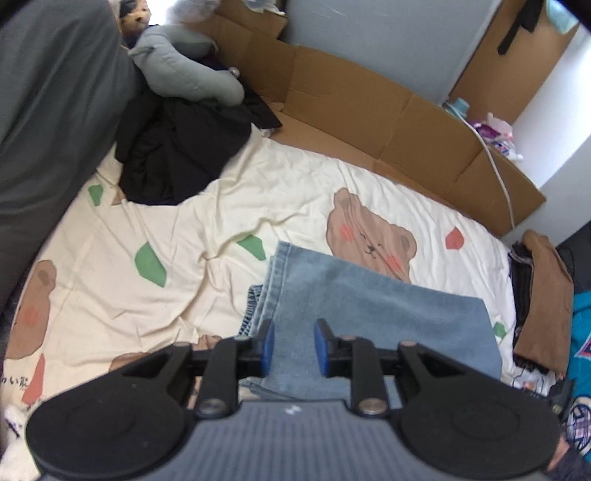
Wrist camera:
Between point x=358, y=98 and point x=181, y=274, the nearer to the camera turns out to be point x=181, y=274.
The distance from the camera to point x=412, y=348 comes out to 0.091 m.
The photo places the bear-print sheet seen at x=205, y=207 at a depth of 0.461 m.
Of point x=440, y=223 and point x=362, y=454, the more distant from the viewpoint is point x=440, y=223.
